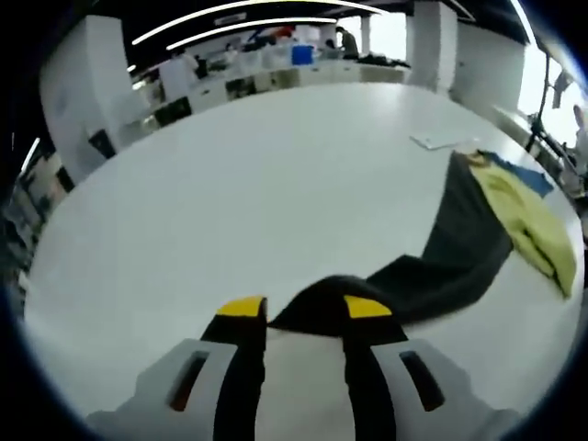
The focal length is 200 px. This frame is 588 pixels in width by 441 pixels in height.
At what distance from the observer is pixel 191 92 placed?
1372 millimetres

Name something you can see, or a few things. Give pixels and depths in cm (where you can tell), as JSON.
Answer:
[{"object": "white desk", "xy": [231, 193], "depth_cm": 25.2}, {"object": "garment", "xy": [528, 216]}]

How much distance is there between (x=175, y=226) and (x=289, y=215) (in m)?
0.154

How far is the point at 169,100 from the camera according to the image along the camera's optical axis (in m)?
1.351

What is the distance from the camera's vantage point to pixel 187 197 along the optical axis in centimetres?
25.8

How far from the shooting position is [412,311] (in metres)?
0.127

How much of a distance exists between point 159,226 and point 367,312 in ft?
0.901

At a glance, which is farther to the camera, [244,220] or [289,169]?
[289,169]

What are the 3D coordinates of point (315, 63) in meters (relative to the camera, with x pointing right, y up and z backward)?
(0.154, 1.655, -1.642)

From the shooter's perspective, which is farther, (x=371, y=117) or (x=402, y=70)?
(x=402, y=70)

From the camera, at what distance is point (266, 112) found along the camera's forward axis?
18.52 inches

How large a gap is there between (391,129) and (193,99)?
1.883 m

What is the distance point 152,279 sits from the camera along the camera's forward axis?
169mm

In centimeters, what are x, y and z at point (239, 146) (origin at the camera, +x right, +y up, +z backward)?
(-11.9, 13.4, -34.4)

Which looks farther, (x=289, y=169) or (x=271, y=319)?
(x=289, y=169)

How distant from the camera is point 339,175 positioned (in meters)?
0.259

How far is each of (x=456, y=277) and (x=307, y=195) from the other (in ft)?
0.631

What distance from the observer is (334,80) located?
1.803 meters
